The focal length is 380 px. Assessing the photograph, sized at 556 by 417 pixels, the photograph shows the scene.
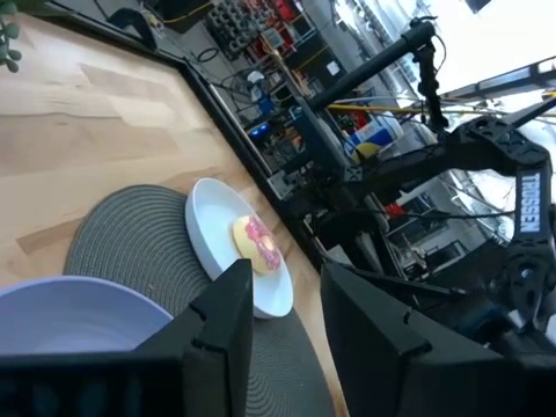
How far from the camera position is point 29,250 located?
0.213m

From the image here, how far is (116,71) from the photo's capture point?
1.642ft

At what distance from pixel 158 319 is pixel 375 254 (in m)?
1.057

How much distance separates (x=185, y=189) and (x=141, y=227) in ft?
0.477

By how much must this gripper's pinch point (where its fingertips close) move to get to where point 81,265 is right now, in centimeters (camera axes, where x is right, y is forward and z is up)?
(-13.5, 13.1, -1.8)

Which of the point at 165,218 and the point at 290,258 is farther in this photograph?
the point at 290,258

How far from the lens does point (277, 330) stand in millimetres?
464

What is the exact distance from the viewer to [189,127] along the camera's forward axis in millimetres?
617

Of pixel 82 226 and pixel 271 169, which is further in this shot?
pixel 271 169

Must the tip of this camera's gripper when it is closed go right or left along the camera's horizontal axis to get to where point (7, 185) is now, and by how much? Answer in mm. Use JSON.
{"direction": "left", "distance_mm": 174}

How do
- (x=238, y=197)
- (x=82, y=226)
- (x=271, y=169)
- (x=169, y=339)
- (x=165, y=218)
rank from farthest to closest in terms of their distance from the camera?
(x=271, y=169), (x=238, y=197), (x=165, y=218), (x=82, y=226), (x=169, y=339)

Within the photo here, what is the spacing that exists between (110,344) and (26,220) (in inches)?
3.64

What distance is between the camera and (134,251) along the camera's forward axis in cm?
29.9

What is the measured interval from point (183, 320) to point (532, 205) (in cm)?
53.8

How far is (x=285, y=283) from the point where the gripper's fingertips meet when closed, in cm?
39.4

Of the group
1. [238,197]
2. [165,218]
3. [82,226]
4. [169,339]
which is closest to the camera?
[169,339]

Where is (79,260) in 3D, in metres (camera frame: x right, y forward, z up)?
(-0.132, 0.241, -0.034)

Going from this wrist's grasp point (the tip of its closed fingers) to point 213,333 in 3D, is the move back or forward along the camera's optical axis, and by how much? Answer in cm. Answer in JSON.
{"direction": "back", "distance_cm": 4.6}

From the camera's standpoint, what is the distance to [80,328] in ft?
0.671

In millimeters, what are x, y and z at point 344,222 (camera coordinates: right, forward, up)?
(199, 1148, -44)

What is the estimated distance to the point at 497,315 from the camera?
0.434 metres

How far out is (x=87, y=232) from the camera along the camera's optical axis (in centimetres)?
26.1

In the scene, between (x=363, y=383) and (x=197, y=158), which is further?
(x=197, y=158)

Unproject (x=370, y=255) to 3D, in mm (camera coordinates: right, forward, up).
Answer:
(278, 1158, -143)

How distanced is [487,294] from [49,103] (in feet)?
1.653

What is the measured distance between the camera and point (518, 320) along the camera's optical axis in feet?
1.379

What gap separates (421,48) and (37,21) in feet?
3.495
